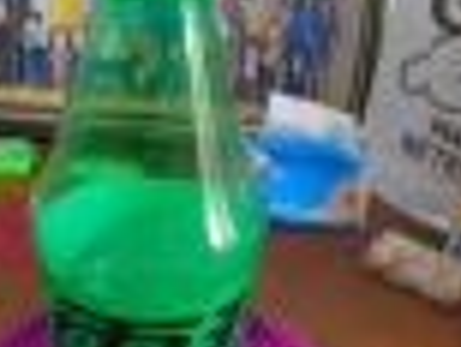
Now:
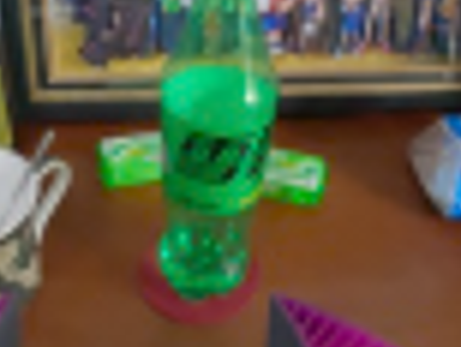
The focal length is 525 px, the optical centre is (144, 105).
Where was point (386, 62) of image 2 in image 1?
hidden
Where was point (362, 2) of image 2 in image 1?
hidden
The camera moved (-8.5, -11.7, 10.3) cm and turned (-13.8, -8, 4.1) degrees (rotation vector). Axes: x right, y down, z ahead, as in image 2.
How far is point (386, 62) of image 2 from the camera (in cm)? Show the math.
In image 1: hidden, so can't triangulate
Estimated depth ≈ 51.8 cm
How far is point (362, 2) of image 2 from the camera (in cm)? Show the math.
In image 1: hidden, so can't triangulate
Estimated depth ≈ 48.6 cm
